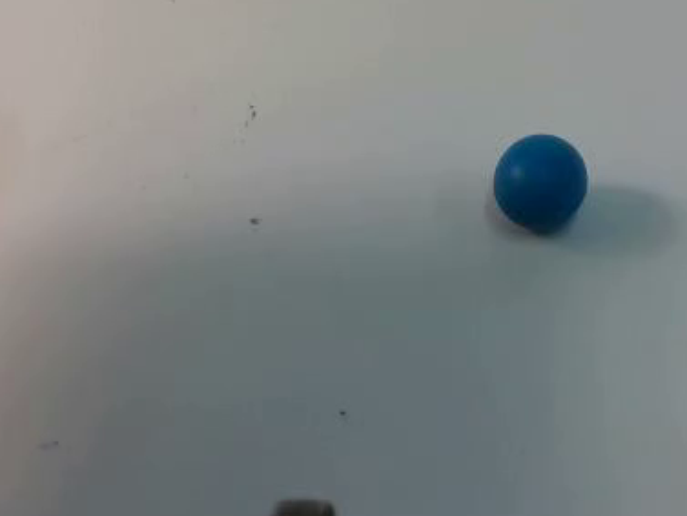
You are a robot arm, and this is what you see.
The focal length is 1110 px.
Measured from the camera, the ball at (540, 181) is 49.4 cm away.
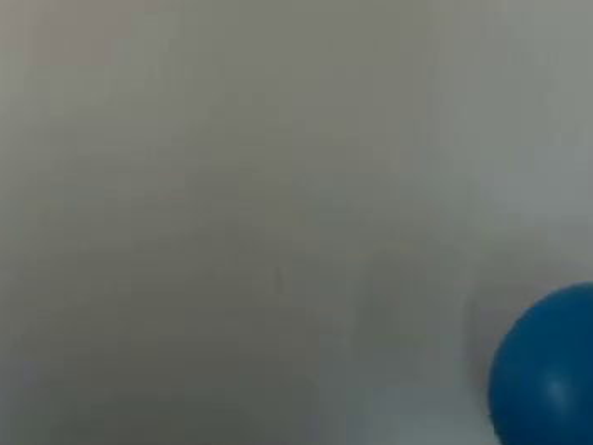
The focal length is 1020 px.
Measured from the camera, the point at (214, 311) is 23.4 cm away.
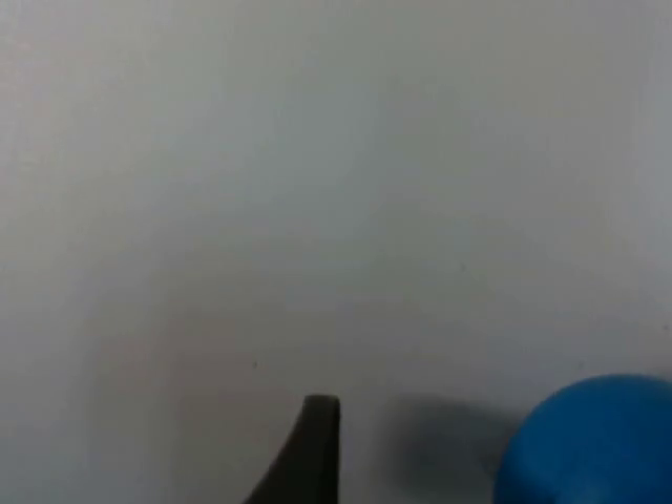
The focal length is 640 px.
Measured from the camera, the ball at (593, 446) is 10.0 cm away.
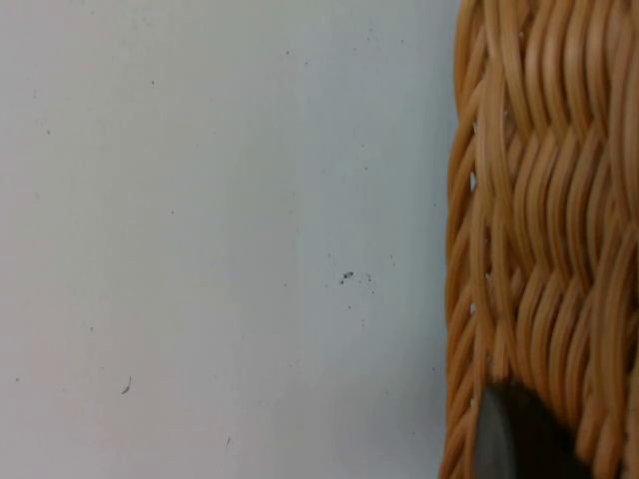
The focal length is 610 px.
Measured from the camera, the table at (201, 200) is 21.5 cm away.
